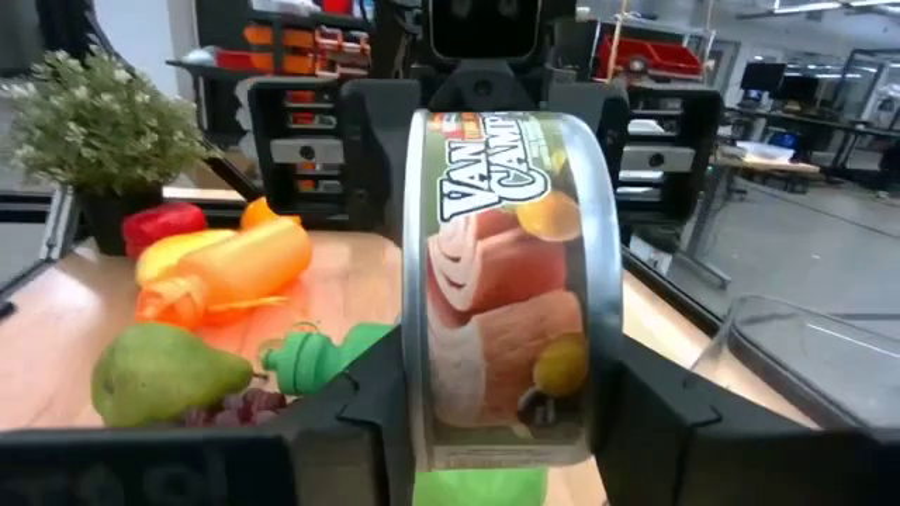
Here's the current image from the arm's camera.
* **the can at [511, 302] z-depth:** 79 mm.
* **the can at [511, 302] span across:** 38 mm.
* **object length the can at [511, 302]:** 73 mm.
* **distance camera to the pear at [163, 373]:** 279 mm.
